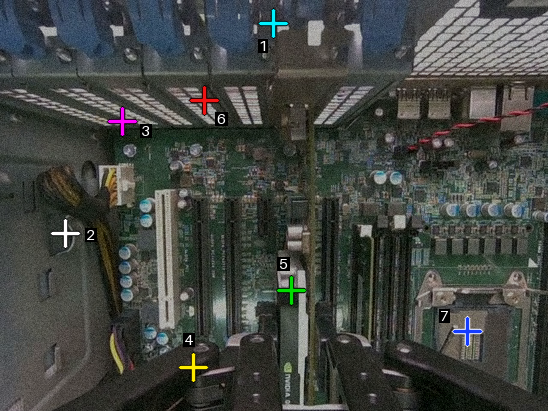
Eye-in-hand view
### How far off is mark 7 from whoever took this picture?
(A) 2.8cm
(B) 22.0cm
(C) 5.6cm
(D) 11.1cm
(B) 22.0cm

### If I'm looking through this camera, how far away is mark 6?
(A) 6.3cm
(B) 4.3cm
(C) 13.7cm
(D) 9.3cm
(C) 13.7cm

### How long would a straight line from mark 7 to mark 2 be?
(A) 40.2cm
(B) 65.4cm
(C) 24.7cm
(C) 24.7cm

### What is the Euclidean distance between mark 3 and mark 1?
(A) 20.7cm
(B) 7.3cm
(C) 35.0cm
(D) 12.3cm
(D) 12.3cm

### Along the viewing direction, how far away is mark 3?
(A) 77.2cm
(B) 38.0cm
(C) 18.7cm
(C) 18.7cm

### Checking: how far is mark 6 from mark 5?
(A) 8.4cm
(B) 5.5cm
(A) 8.4cm

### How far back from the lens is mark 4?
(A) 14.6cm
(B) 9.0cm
(B) 9.0cm

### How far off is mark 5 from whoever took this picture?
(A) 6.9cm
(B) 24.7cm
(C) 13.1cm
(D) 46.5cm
(C) 13.1cm

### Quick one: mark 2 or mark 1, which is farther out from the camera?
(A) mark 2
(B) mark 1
(A) mark 2

